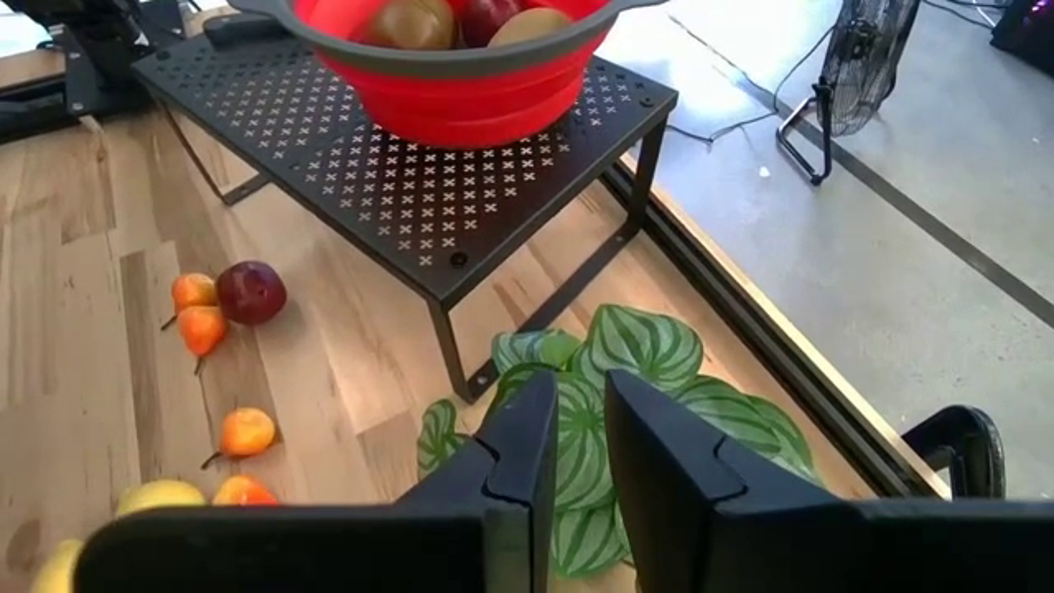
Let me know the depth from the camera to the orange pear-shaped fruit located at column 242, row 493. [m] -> 0.309m.
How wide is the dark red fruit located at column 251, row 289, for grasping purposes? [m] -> 0.046m.
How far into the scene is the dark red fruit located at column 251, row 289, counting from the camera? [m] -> 0.383m.
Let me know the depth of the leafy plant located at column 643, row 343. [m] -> 0.237m.
